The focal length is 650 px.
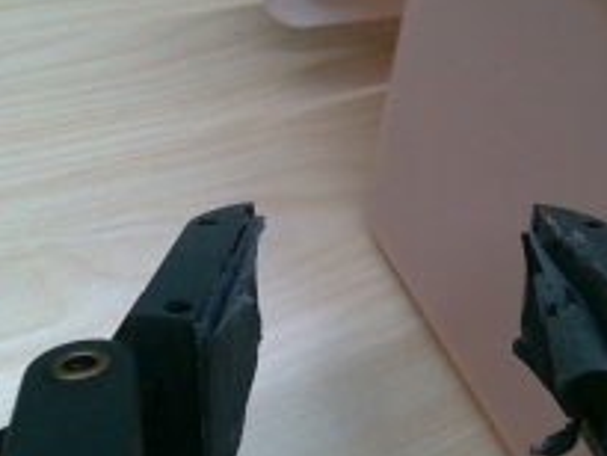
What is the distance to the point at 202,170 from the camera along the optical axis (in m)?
0.240

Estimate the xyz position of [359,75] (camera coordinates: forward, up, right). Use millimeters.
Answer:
(287, 68, 26)

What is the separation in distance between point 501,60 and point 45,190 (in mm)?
161

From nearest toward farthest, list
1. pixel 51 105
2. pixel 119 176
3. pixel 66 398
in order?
pixel 66 398
pixel 119 176
pixel 51 105

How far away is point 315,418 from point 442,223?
6.6 cm

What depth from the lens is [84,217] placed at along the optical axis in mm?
221

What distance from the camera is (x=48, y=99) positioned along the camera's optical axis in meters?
0.258

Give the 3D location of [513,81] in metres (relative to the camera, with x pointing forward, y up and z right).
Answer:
(0.139, 0.032, 0.046)

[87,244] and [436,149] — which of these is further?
[87,244]

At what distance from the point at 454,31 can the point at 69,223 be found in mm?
139

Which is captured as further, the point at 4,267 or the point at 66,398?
the point at 4,267

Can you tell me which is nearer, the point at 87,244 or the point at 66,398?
the point at 66,398

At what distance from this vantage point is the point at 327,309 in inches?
8.05

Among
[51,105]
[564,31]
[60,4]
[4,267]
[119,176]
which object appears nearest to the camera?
[564,31]

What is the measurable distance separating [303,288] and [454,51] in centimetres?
9.0

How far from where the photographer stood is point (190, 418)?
7.6 centimetres

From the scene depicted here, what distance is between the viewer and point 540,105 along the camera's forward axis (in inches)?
5.21

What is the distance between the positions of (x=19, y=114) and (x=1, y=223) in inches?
2.18

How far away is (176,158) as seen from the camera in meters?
0.243

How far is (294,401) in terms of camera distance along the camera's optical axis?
18.4 centimetres

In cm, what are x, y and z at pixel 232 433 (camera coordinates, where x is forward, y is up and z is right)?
(8.4, -2.7, -0.9)

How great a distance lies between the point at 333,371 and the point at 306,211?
0.064 m

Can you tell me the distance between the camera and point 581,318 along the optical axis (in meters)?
0.081
